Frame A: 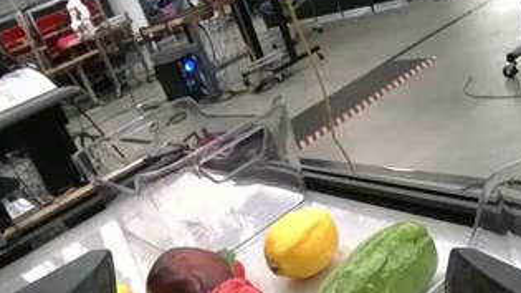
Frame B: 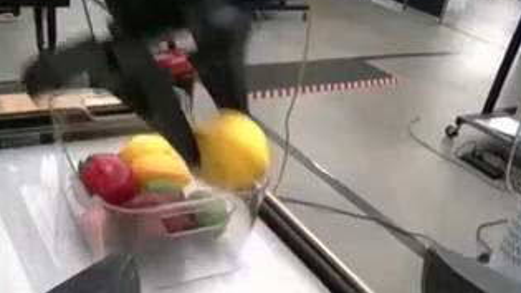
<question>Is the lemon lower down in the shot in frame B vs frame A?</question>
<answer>no</answer>
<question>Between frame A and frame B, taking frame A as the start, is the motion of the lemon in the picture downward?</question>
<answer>no</answer>
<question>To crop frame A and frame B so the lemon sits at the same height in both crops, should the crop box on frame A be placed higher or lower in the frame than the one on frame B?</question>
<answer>lower</answer>
